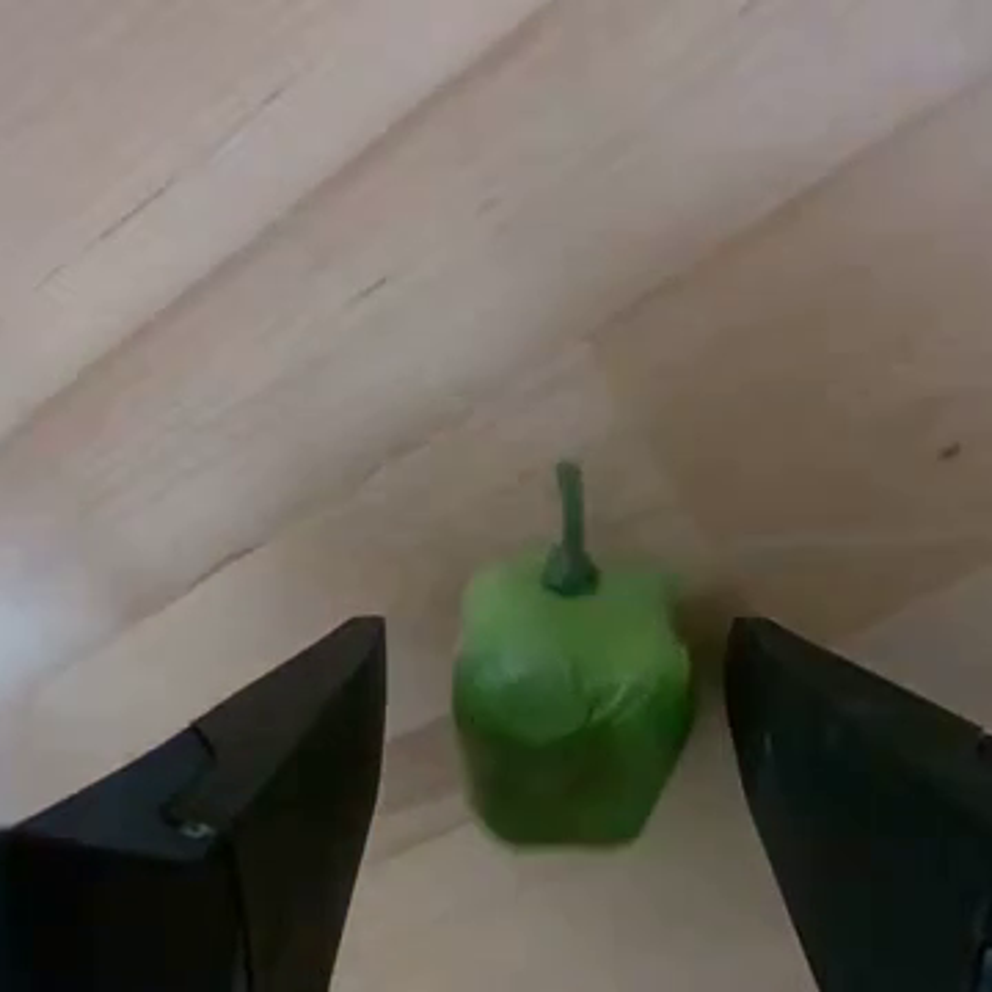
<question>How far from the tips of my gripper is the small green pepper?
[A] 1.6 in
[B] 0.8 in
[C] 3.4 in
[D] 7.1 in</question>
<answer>B</answer>
